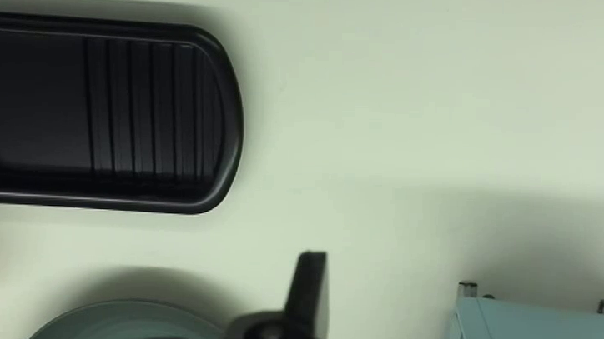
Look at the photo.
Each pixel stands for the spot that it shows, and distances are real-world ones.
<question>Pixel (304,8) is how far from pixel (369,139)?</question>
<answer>around 0.118 meters</answer>
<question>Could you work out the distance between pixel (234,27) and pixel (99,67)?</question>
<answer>around 0.115 meters</answer>
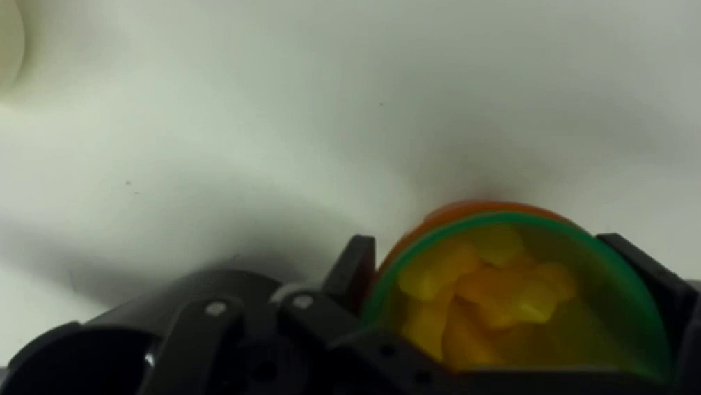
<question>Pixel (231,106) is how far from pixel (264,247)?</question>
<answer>around 0.066 meters</answer>
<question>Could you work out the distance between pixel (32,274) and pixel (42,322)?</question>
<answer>around 0.026 meters</answer>
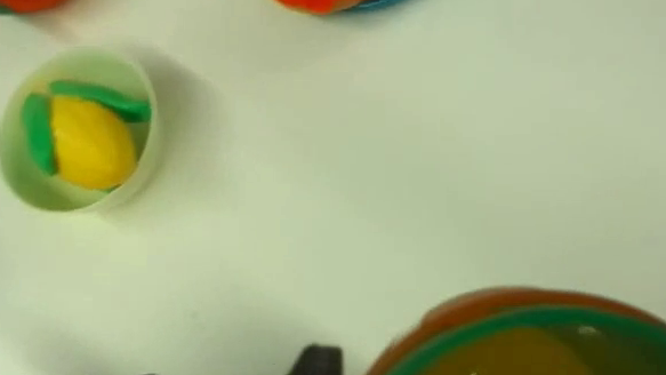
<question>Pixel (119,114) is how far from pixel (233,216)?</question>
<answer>around 0.069 meters</answer>
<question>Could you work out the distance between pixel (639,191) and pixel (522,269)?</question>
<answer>around 0.057 meters</answer>
